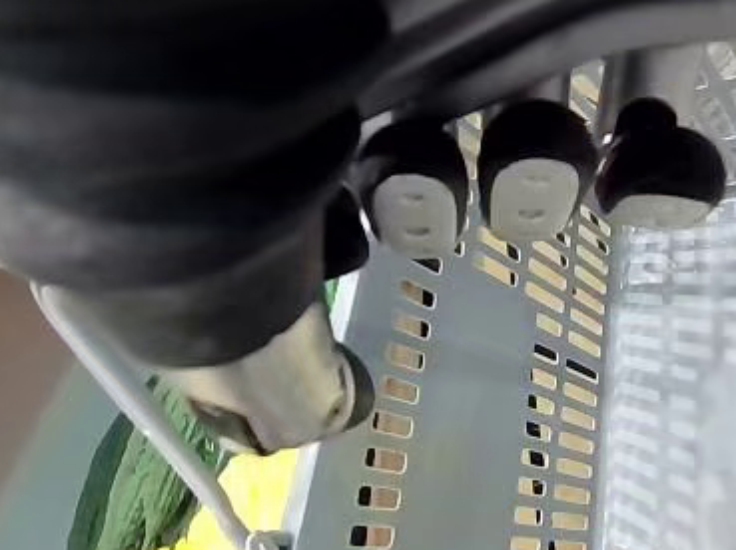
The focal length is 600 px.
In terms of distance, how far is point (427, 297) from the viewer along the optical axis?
24.6cm

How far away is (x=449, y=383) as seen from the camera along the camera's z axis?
0.249m

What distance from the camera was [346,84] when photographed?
61 mm

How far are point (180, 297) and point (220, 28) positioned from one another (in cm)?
3.1

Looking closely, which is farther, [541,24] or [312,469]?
[312,469]

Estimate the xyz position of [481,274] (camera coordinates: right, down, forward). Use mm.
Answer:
(52, -1, 272)

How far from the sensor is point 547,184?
9.5cm

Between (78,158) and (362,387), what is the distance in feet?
0.236

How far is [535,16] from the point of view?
0.071 m

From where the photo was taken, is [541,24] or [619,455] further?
[619,455]

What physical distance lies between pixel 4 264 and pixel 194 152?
26mm

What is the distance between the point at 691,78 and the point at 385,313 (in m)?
0.148

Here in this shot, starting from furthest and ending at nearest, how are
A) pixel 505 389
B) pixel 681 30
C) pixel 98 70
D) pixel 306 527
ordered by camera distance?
1. pixel 505 389
2. pixel 306 527
3. pixel 681 30
4. pixel 98 70

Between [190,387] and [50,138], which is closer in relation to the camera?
[50,138]

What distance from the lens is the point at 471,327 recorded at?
264 millimetres

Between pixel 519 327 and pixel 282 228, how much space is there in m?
0.237

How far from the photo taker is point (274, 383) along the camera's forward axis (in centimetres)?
8.6

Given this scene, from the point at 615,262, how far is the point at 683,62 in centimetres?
27.0

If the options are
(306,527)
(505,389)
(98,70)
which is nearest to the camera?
(98,70)

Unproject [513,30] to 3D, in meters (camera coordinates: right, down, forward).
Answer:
(0.018, -0.030, 0.073)

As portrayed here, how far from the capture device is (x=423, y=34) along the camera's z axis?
0.072m

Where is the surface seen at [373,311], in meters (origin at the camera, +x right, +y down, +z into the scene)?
(0.002, 0.014, 0.225)

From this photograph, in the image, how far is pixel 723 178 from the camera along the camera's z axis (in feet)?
0.317
